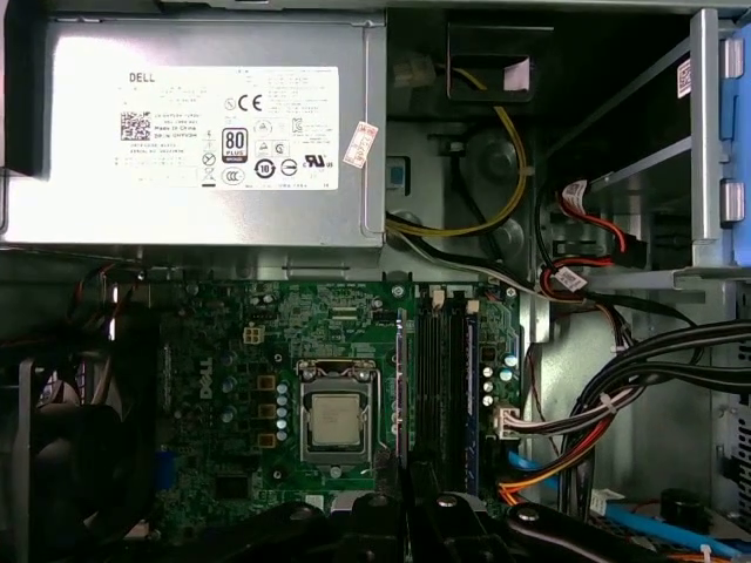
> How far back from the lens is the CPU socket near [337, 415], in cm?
Maybe 29.1cm.
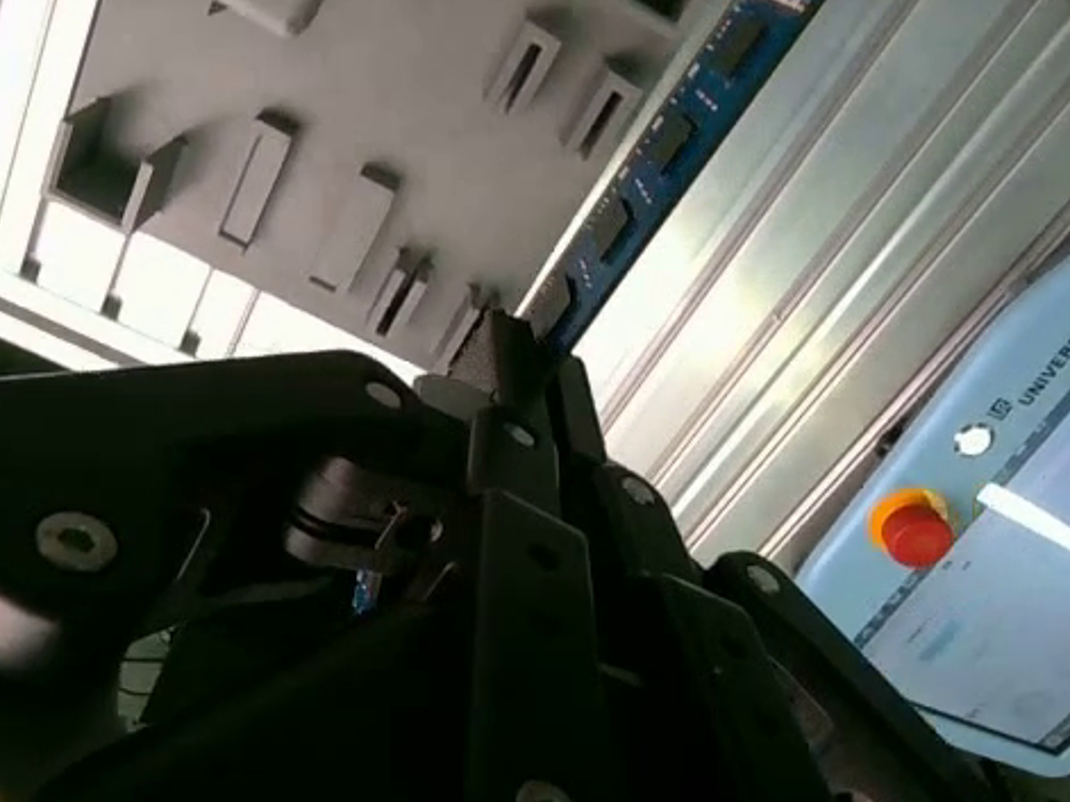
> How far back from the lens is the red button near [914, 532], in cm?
Maybe 41.1cm.
